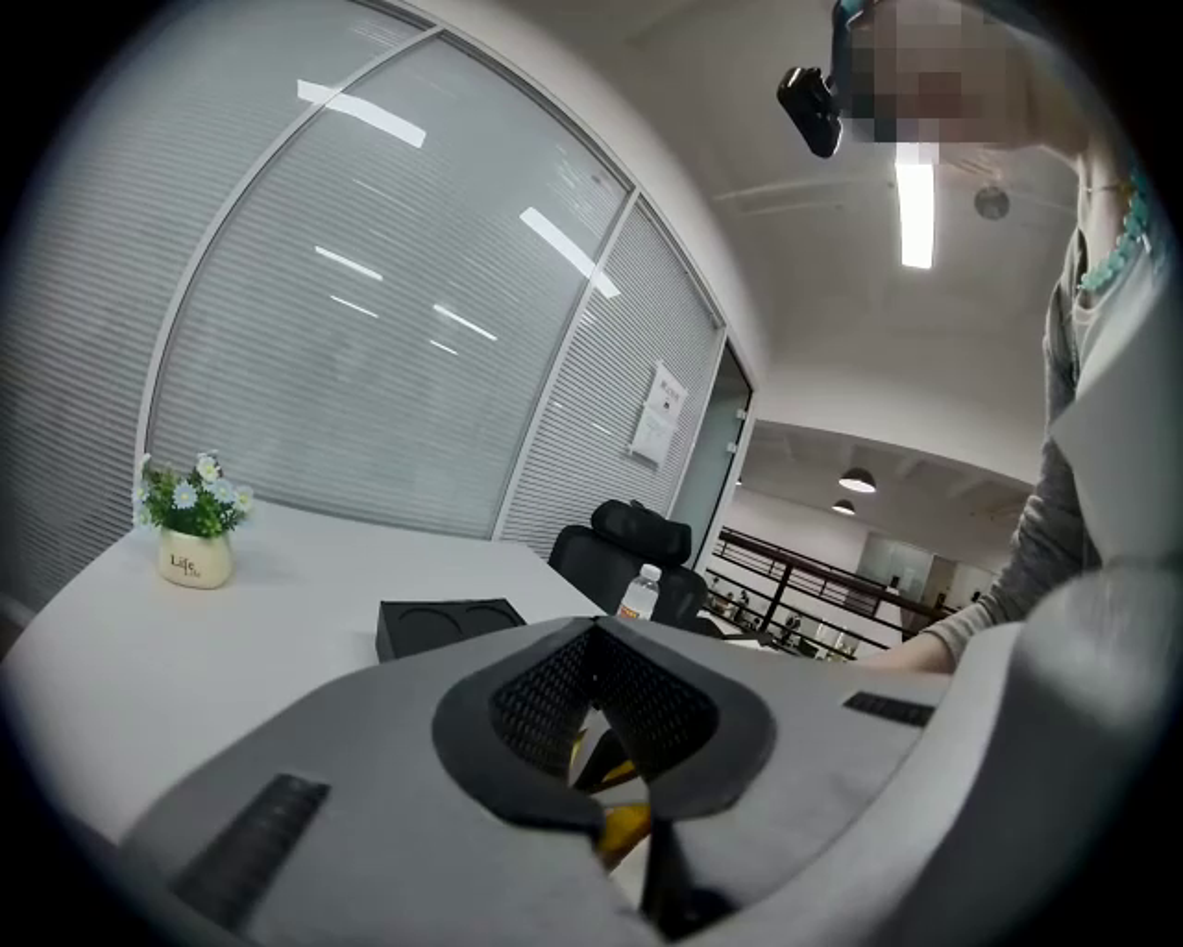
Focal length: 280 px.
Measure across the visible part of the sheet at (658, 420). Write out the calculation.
Physical size ≈ 48.4 cm
Edge pixels: (646, 459), (673, 376)
Size in pixels = √((673 − 646)² + (459 − 376)²) = 87 px
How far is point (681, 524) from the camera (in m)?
0.934
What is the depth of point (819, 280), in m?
1.894
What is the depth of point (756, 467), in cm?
489.8
